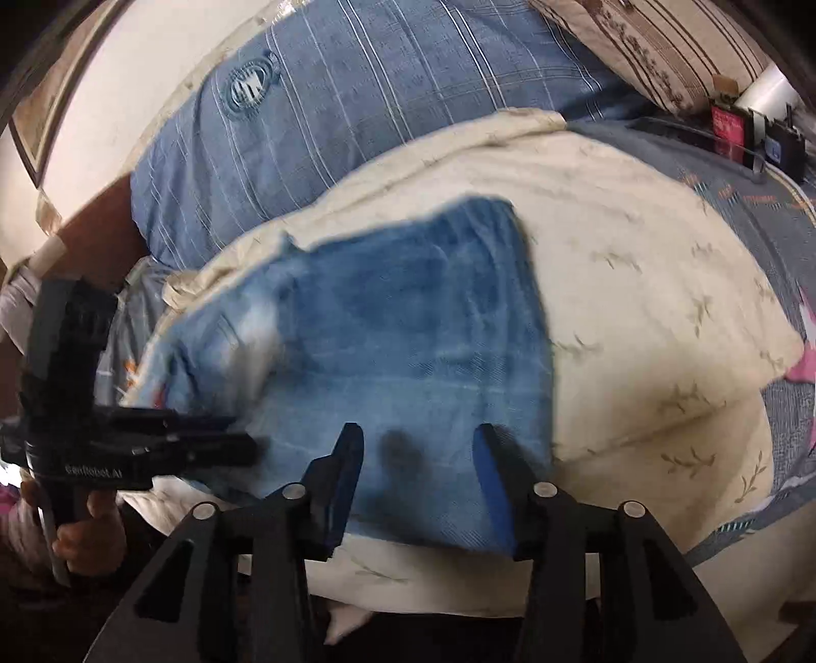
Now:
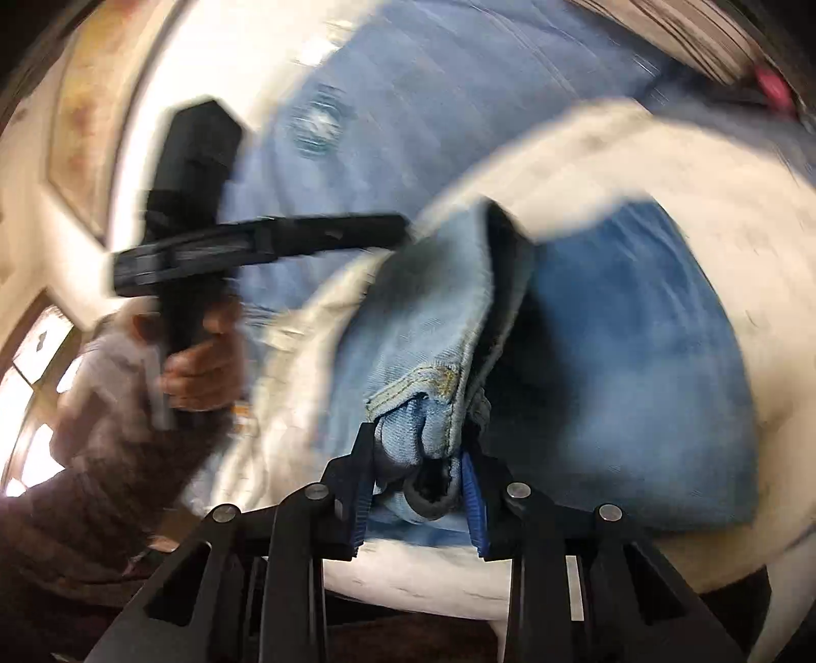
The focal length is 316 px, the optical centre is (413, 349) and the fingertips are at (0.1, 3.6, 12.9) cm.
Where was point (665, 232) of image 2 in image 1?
[494, 236]
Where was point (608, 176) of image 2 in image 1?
[482, 174]
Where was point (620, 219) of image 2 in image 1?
[453, 216]
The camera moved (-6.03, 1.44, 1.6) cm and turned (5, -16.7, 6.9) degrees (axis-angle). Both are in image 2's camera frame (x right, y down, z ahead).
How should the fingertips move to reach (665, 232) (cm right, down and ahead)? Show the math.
Same point in image 1: (494, 236)
Lens distortion: too large to triangulate
Depth: about 12.6 cm
Right of the camera: about 14.2 cm
Down from the camera: about -6.6 cm
Offset = (right, down, depth) - fingertips = (14.2, -6.6, 12.6) - (0.1, 3.6, 12.9) = (14.1, -10.2, -0.3) cm
Between the fingers? no
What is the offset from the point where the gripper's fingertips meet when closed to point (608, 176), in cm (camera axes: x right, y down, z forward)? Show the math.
Same point in image 1: (482, 174)
Lens distortion: too large to triangulate
Depth: about 20.4 cm
Right of the camera: about 16.9 cm
Down from the camera: about -15.0 cm
Offset = (right, down, depth) - fingertips = (16.9, -15.0, 20.4) - (0.1, 3.6, 12.9) = (16.8, -18.6, 7.5) cm
Between the fingers? no
